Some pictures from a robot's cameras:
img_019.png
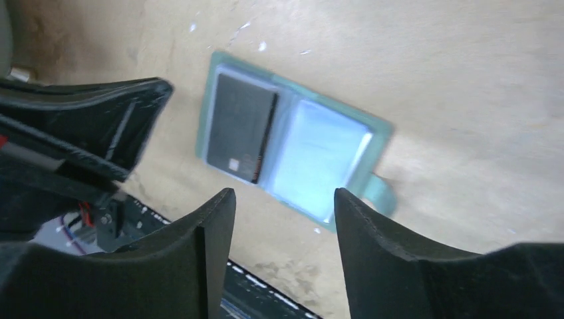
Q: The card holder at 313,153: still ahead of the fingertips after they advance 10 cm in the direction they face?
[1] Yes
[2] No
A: [2] No
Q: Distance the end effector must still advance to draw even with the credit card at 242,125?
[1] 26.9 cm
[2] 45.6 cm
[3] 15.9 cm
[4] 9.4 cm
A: [4] 9.4 cm
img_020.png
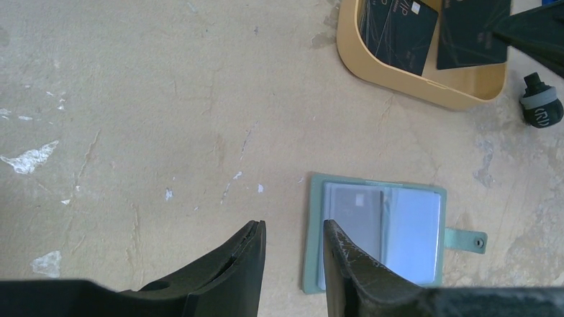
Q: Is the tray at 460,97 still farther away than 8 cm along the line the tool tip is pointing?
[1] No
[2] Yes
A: [2] Yes
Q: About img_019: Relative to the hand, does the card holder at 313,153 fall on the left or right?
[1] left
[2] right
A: [2] right
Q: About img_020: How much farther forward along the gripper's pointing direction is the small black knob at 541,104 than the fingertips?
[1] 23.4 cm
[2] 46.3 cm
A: [1] 23.4 cm
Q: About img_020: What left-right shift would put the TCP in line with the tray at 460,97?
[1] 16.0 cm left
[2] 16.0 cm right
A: [2] 16.0 cm right
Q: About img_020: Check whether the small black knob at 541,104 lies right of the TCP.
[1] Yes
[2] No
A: [1] Yes
